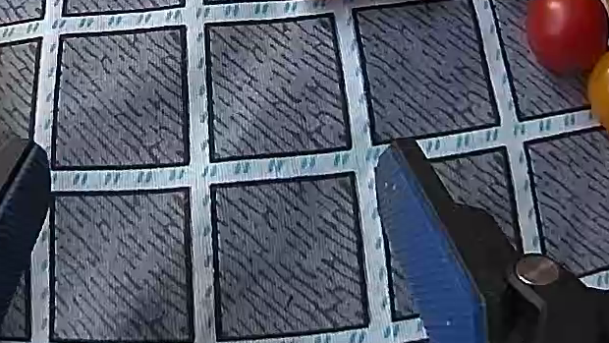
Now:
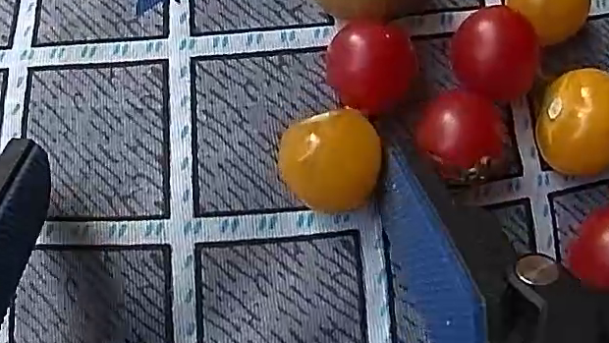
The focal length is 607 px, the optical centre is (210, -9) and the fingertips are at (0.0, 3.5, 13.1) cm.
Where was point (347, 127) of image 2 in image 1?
out of view
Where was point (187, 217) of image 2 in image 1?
[198, 5]
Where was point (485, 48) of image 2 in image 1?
out of view
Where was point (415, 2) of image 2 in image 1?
out of view
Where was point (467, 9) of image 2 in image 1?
out of view
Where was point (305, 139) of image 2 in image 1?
out of view
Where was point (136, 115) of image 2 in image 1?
out of view
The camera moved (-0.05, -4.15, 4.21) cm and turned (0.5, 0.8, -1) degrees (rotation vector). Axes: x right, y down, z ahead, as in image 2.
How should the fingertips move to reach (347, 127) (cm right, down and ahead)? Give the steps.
In image 1: out of view, so can't triangulate
Depth ≈ 11.2 cm
Right of the camera = (x - centre x) · depth / focal length = (347 - 210) · 11.2 / 607 = 2.5 cm
Down from the camera = (y - centre y) · depth / focal length = (127 - (-9)) · 11.2 / 607 = 2.5 cm
Offset = (right, down, depth) - fingertips = (2.5, 2.5, 11.2) - (0.0, 3.5, 13.1) = (2.5, -1.0, -1.9) cm
Would closing now pinch that exact spot? maybe
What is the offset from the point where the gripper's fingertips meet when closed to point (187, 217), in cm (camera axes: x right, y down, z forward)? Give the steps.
In image 1: (198, 5)
Lens distortion: small
Corrected for the turn = (198, 5) rotated by (-0.5, -0.8, 1) degrees = (189, 10)
Parallax in y = 10 - 217 = -207 px
Pixels from centre = 10 - (-9) = 19 px
Depth = (focal length · move down - pixels from centre · move ahead) / parallax = (607 · (-4.15) - 19 · 4.21) / (-207) = (-2519.05 - 79.99) / (-207) = -2599.04 / (-207) = 12.6 cm
Right of the camera ≈ -0.5 cm
Down from the camera ≈ 4.9 cm
Offset = (right, down, depth) - fingertips = (-0.5, 4.9, 12.6) - (0.0, 3.5, 13.1) = (-0.5, 1.4, -0.5) cm
Would closing now pinch that exact spot? maybe
